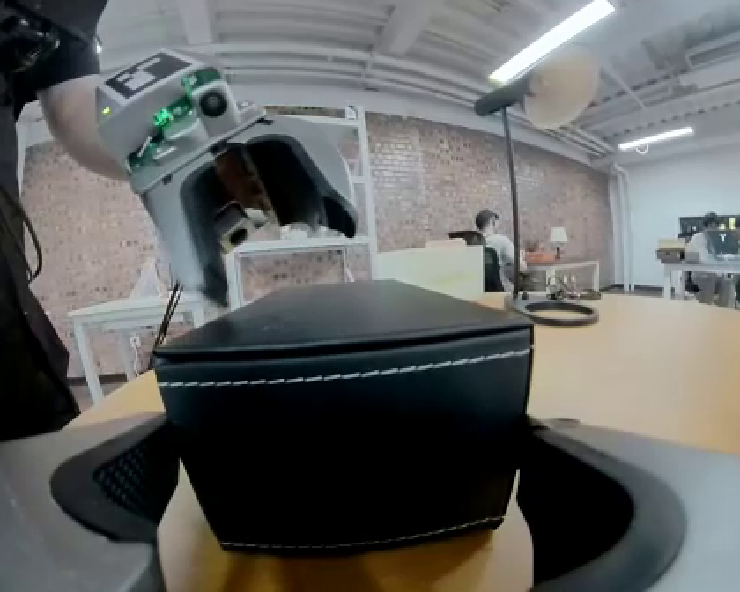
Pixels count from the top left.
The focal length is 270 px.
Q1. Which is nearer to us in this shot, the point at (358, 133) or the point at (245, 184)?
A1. The point at (245, 184)

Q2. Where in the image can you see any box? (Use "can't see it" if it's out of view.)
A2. (340, 409)

